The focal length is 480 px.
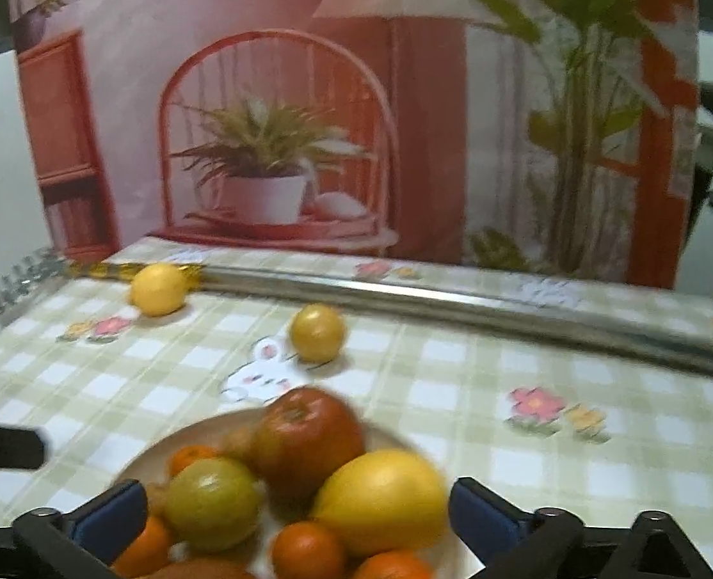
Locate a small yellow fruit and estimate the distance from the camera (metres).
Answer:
(317, 333), 0.377 metres

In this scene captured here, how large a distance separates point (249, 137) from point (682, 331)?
2.267 ft

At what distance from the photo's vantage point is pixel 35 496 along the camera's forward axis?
249 millimetres

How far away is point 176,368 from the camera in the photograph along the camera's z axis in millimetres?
383

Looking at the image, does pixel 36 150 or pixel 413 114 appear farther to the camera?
pixel 36 150

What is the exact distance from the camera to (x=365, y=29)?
2.172 ft

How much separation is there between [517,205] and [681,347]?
0.414 metres

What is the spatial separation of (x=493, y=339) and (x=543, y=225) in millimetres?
405

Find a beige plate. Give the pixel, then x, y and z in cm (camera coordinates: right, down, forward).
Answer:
(159,449), at (-12.0, 9.6, 26.4)

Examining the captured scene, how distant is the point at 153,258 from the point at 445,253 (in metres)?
0.466

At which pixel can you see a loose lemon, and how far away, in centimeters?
(157, 288), 46.1 centimeters

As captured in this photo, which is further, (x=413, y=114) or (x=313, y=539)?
(x=413, y=114)

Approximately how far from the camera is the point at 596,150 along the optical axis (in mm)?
670

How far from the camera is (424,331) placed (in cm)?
43.0

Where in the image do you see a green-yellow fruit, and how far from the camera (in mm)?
(212, 502), 205 mm

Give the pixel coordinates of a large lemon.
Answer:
(382, 508)

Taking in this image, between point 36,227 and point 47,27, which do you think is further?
point 36,227

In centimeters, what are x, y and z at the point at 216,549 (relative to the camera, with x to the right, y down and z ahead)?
(-7.0, 13.1, 20.9)

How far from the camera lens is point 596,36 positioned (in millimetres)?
596

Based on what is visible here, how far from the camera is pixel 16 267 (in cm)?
69.4

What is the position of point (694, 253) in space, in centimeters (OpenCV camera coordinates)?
(78.9, -12.0, 91.4)

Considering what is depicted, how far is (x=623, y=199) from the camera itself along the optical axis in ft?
2.262

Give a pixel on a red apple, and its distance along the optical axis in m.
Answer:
(308, 439), 0.233 m
